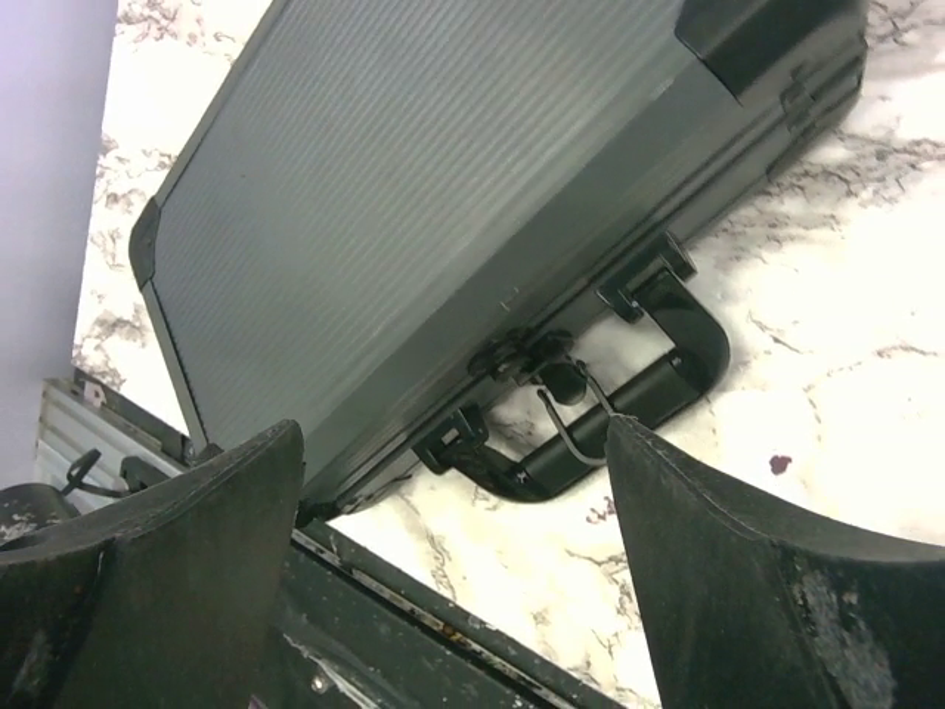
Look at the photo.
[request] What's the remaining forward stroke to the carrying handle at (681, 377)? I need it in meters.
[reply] 0.072 m
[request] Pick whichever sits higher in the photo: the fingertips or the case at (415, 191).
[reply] the case at (415, 191)
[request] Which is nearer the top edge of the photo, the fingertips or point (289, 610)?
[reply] the fingertips
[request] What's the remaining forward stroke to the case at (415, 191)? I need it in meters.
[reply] 0.114 m
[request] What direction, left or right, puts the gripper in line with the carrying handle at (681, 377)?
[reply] right
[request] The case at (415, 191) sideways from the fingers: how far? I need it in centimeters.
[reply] left: 1.7 cm
